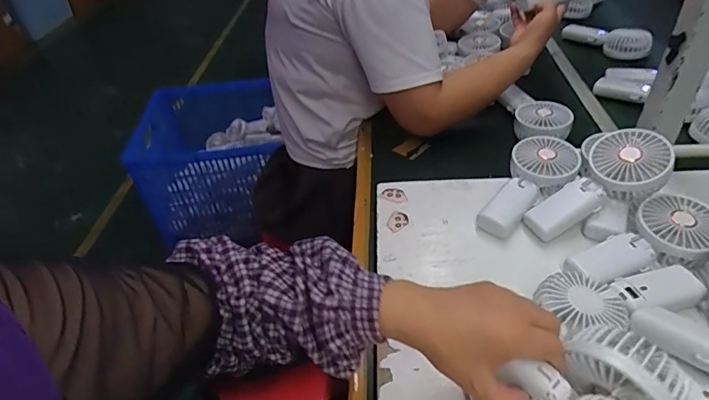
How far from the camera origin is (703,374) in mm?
377

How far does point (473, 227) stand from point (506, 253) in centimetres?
5.2

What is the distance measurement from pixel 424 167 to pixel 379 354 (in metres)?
0.387

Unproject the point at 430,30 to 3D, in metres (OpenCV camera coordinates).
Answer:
(0.118, -0.262, 0.701)

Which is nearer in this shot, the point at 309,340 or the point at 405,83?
the point at 309,340

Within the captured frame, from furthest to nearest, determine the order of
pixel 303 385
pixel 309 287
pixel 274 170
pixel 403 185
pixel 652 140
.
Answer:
pixel 274 170 → pixel 303 385 → pixel 403 185 → pixel 652 140 → pixel 309 287

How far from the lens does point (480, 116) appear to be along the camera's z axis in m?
0.822

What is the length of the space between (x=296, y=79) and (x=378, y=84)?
0.188 metres

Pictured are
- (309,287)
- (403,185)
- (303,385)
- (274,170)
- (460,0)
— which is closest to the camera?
(309,287)

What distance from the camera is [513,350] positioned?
342mm

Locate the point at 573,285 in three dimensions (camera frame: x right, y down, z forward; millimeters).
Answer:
(223, 87, 460)

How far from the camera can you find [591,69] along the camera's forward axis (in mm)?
1060

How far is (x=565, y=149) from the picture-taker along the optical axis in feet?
2.052

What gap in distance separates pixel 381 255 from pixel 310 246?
0.584 ft

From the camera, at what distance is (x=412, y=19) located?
686 millimetres

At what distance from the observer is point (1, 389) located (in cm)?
15.8

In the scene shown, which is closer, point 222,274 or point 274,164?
point 222,274

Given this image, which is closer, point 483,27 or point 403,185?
point 403,185

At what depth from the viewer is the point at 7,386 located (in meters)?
0.159

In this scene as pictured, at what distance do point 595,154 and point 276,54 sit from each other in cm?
55.5

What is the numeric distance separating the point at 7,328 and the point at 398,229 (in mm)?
472

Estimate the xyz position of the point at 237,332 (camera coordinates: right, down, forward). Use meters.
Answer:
(-0.094, 0.106, 0.363)

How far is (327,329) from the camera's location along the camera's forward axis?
348 millimetres
